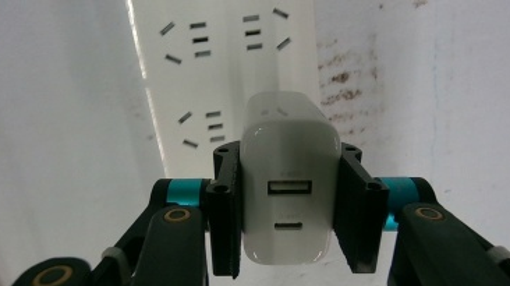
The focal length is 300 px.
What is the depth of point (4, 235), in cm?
19.4
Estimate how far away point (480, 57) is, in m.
0.185
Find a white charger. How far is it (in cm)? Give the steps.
Pixel: (290, 143)
Opposite edges: (243, 178), (336, 178)
Apparent size = 336 - 243 = 93 px
Real size ≈ 3.0 cm
Distance = focal length × real size / apparent size = 300 × 3.0 / 93 = 9.7 cm
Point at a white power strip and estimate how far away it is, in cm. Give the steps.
Pixel: (225, 50)
Opposite edges: (147, 88), (318, 88)
Apparent size = 318 - 147 = 171 px
Real size ≈ 8.5 cm
Distance = focal length × real size / apparent size = 300 × 8.5 / 171 = 14.9 cm
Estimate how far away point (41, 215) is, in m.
0.192
